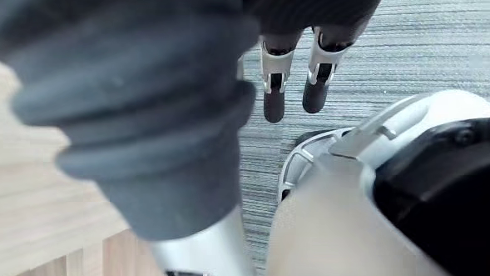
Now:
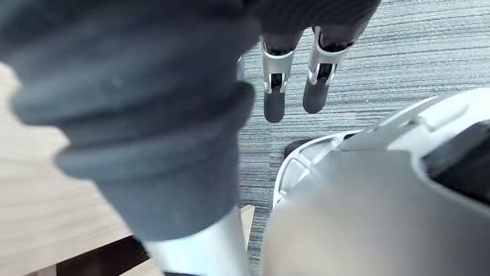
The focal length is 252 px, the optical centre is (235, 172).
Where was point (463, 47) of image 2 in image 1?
[487, 43]
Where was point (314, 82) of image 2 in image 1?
on the gripper
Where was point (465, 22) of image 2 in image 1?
out of view
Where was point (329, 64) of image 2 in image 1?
on the gripper
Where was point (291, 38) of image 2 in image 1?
on the gripper
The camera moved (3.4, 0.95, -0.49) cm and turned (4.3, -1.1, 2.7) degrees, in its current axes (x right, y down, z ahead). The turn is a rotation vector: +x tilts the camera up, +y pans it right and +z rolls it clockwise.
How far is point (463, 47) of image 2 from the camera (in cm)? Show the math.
Match in image 1: (487, 43)
Lens distortion: too large to triangulate
Depth: about 48.5 cm
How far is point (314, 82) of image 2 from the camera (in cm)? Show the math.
Match in image 1: it moves with the camera, so can't triangulate
Depth: about 18.6 cm
